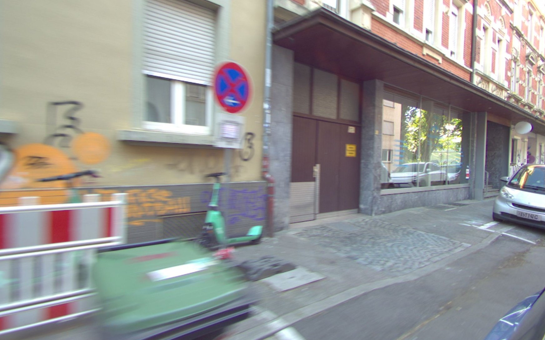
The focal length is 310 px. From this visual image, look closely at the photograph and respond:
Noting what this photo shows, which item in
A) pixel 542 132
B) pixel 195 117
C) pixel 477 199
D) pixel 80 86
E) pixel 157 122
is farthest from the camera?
pixel 542 132

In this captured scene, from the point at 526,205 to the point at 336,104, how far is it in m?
5.04

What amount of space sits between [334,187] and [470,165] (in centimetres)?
798

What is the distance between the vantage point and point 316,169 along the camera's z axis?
7062mm

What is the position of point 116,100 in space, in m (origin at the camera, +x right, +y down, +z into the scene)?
(-2.06, -0.88, 4.00)

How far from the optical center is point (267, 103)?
18.2 ft

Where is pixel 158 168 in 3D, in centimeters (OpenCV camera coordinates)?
(-164, -2, 441)

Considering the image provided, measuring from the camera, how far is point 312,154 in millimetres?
6990

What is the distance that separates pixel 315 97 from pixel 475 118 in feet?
28.9

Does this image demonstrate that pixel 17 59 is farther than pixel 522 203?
No

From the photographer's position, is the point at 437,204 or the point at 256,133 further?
the point at 437,204

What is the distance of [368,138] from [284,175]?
10.6 ft

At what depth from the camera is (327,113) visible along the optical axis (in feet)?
23.9

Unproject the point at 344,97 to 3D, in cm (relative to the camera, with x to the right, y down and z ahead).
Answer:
(181, -174, 780)

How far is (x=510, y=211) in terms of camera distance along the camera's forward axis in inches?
308

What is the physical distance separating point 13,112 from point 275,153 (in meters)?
3.85

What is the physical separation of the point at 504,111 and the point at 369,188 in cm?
882

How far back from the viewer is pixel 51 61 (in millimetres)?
3529

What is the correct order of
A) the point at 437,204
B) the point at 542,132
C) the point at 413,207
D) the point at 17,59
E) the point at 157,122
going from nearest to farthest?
the point at 17,59 → the point at 157,122 → the point at 413,207 → the point at 437,204 → the point at 542,132

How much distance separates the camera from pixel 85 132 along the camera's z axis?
377cm

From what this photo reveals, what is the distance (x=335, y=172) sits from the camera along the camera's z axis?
757 centimetres

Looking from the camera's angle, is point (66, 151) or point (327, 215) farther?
point (327, 215)

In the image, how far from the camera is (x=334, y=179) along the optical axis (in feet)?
24.6
